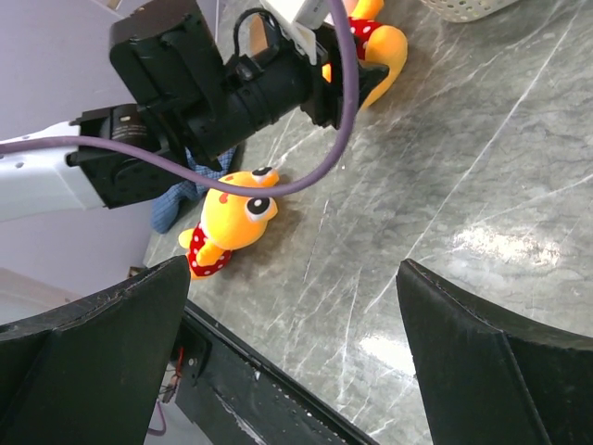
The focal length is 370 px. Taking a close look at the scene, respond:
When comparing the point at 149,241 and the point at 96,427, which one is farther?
the point at 149,241

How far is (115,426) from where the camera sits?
94 mm

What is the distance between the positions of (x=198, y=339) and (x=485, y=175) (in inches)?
18.00

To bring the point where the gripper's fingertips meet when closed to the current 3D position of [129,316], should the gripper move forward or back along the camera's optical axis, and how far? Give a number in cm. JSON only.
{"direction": "back", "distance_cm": 4.8}

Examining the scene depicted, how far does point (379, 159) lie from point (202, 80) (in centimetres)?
22.1

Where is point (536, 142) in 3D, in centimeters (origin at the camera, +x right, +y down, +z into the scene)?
(19.2, -6.4, 29.6)

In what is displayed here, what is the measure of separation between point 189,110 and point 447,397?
253 millimetres

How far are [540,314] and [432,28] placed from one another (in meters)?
0.314

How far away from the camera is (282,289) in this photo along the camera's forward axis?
0.468 m

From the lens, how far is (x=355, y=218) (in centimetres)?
41.2

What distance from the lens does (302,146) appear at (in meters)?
0.510

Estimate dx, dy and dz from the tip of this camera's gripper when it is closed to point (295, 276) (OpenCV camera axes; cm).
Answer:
(-0.5, 5.1, 30.8)

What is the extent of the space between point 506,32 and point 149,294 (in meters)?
0.383

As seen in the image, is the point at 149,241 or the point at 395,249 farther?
the point at 149,241

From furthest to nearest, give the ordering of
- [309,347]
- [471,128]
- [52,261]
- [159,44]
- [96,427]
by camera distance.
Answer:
1. [52,261]
2. [309,347]
3. [471,128]
4. [159,44]
5. [96,427]

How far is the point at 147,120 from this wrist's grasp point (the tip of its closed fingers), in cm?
18.5

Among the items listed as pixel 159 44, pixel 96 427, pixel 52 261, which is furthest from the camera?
pixel 52 261

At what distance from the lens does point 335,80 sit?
1.015ft

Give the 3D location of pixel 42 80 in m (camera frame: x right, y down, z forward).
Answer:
(-0.486, -0.261, 0.669)

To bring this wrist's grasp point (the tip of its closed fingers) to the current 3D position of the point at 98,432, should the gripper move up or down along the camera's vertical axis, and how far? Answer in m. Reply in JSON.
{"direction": "down", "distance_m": 0.033}

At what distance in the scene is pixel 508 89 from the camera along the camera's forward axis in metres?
0.323

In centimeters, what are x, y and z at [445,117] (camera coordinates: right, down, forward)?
(14.1, -10.3, 36.2)

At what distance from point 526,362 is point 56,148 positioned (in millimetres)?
323

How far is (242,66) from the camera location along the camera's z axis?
283 mm

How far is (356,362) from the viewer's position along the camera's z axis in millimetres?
365

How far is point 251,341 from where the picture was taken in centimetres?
48.6

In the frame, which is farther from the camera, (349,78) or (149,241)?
(149,241)
